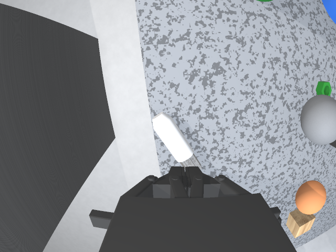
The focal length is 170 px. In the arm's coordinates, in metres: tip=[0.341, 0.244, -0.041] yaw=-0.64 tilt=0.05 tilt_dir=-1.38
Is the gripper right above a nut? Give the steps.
Nut: at (321, 87)
Going straight down, the gripper lands at: (182, 168)
Error right in the picture ≈ 0.129 m
Error up in the picture ≈ 0.076 m
Picture right, in the arm's axes = (cos(yaw), sin(yaw)) = (cos(-0.64), sin(-0.64)) = (0.802, -0.597)
Picture up, in the arm's axes = (-sin(yaw), cos(yaw)) = (0.597, 0.802)
Move = error right × picture right + error up × picture up = 0.129 × (0.802, -0.597) + 0.076 × (0.597, 0.802) = (0.149, -0.016) m
Target = tip + move = (0.341, 0.244) + (0.149, -0.016) = (0.490, 0.228) m
Distance to move = √(0.149² + (-0.016)²) = 0.150 m
Lined up (within 0.02 m)? 0.150 ≥ 0.02, so no
